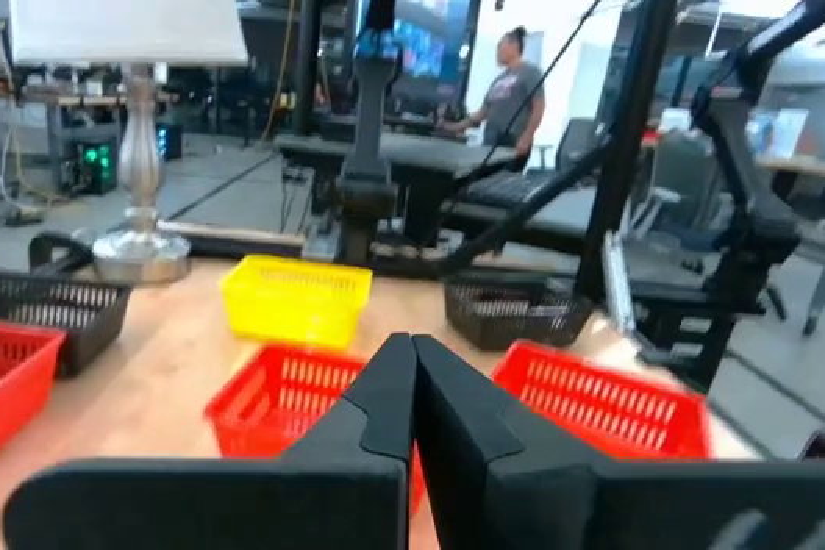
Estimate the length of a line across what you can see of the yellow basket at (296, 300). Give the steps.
Real size ≈ 14.1 cm
Edges: (222, 291), (362, 310)
Apparent size = √((362 − 222)² + (310 − 291)²) = 141 px
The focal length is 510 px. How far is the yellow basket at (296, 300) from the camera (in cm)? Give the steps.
Depth = focal length × real size / apparent size = 510 × 14.1 / 141 = 51.0 cm
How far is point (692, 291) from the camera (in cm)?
79.9
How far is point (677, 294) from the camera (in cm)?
77.7
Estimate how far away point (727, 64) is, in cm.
83.8
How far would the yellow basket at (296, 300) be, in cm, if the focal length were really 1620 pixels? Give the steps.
Depth = focal length × real size / apparent size = 1620 × 14.1 / 141 = 162.0 cm
